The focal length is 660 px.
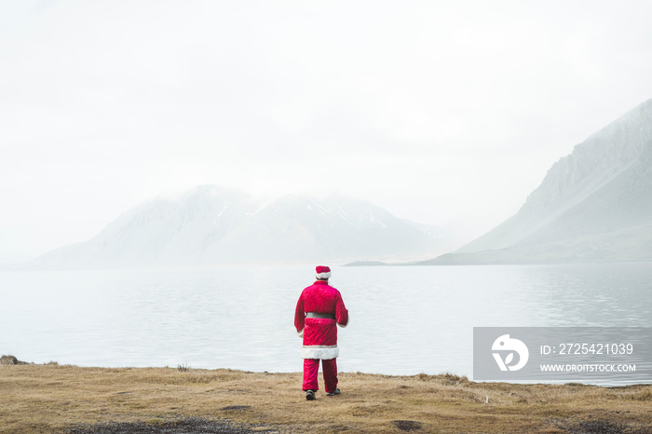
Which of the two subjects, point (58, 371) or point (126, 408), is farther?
point (58, 371)

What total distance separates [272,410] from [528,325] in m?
43.8

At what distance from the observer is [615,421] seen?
11.6m

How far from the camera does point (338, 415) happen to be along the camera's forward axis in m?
12.4

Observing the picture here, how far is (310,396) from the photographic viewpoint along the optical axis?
14227 millimetres

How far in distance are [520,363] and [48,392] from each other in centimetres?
2292

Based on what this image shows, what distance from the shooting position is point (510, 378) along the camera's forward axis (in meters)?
28.5

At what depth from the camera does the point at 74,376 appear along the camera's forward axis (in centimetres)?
1888

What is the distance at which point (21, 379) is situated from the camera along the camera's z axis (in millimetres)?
17938

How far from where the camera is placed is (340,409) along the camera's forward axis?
12938 mm

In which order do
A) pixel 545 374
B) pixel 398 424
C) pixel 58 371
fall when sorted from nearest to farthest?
pixel 398 424
pixel 58 371
pixel 545 374

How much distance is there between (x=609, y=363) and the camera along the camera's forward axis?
103 ft

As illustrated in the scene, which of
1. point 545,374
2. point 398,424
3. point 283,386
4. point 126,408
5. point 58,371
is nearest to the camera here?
point 398,424

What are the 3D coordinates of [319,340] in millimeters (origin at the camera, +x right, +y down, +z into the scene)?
(-136, 2773, 14820)

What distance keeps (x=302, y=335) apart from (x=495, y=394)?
5409mm

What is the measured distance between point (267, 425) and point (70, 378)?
9.23m

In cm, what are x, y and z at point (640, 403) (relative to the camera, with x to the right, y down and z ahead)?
(662, 393, 1389)

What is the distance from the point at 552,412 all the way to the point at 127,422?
7.97 m

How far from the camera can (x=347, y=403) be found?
44.8 feet

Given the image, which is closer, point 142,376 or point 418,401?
point 418,401

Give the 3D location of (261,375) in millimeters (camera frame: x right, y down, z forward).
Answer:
(-1992, 4887, 20297)

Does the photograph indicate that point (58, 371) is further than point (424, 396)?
Yes

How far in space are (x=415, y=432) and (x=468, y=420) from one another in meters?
1.47
